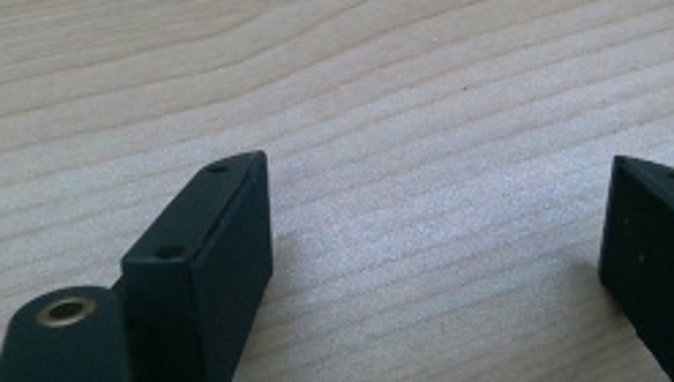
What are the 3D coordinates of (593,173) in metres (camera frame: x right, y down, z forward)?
(0.053, -0.004, 0.119)

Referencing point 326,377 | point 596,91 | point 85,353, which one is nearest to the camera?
point 85,353

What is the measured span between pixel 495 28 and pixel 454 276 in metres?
0.062

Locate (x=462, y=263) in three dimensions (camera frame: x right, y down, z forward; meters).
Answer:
(0.024, 0.014, 0.112)

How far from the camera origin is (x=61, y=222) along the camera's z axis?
120 millimetres

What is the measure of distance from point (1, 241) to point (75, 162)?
2.0 centimetres

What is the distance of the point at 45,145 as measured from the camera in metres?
0.128

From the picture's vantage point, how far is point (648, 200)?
7.7 centimetres

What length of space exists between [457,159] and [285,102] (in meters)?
0.039

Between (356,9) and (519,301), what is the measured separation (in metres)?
0.078

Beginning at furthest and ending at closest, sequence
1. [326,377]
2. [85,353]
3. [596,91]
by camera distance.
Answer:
[596,91] > [326,377] > [85,353]

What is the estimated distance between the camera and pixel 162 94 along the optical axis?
0.132m

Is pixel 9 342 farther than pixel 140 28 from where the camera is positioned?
No

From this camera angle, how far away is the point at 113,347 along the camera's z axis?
2.53 inches

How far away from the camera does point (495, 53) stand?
0.134 metres

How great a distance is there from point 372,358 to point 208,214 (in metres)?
0.044

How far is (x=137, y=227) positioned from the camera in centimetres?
11.9

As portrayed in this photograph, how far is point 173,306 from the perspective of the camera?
7.1 cm

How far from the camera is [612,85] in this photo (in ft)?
0.420

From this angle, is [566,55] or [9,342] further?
[566,55]

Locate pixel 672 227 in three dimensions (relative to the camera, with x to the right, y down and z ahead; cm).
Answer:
(4.2, 0.5, 7.1)

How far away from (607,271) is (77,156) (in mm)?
107

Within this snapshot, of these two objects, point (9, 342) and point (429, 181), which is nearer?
point (9, 342)
